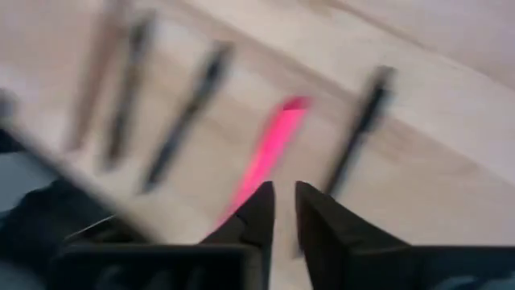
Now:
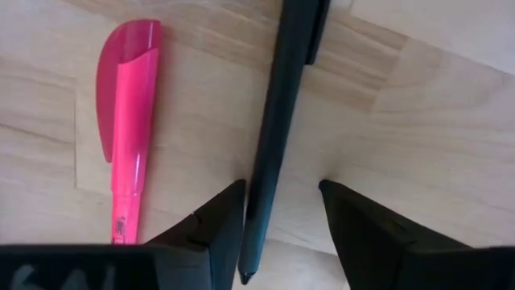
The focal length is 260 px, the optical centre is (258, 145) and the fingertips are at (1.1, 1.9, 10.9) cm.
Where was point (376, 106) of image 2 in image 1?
[399, 161]
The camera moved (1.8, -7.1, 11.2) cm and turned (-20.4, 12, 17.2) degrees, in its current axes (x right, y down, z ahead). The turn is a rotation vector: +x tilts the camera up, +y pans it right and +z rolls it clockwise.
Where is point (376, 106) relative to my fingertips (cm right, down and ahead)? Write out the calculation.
In image 1: (399, 161)
Lens distortion: small
Corrected for the turn = (399, 161) rotated by (20.4, -12, -17.2) degrees = (327, 35)
Parallax in y = 35 - 106 = -71 px
Pixels from centre = 35 - 145 = -110 px
Depth = (focal length * move down - pixels from centre * move ahead) / parallax = (260 * (-7.1) - (-110) * 11.2) / (-71) = (-1846 - (-1232)) / (-71) = -614 / (-71) = 8.6 cm
Right of the camera = (x - centre x) * depth / focal length = (376 - 258) * 8.6 / 260 = 3.9 cm
Down from the camera = (y - centre y) * depth / focal length = (106 - 145) * 8.6 / 260 = -1.3 cm
Offset = (right, down, depth) - fingertips = (3.9, -1.3, 8.6) - (1.1, 1.9, 10.9) = (2.8, -3.2, -2.3) cm
Would closing now pinch that exact spot? no
